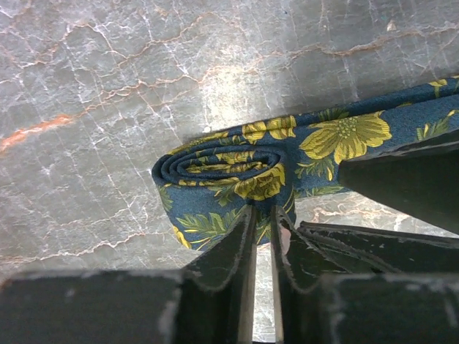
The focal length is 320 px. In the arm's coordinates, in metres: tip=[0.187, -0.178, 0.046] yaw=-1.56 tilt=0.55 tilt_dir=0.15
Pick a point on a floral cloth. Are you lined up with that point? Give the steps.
Floral cloth: at (263, 163)
Spot straight below the gripper: (269, 183)
Offset right in the image ≈ -0.001 m
Offset up in the image ≈ 0.018 m
Image right, in the arm's axes = (cos(yaw), sin(yaw)) = (cos(-1.56), sin(-1.56)) = (0.011, -1.000)
Image up, in the arm's axes = (-sin(yaw), cos(yaw)) = (1.000, 0.011)
Move = offset right * image right + offset up * image up = -0.001 * (0.011, -1.000) + 0.018 * (1.000, 0.011) = (0.018, 0.001) m
Goal = tip + move = (0.187, -0.178) + (0.018, 0.001) = (0.205, -0.177) m
Distance to move = sqrt(0.018^2 + 0.001^2) = 0.018 m
Lined up (within 0.02 m)? 0.018 < 0.02, so yes
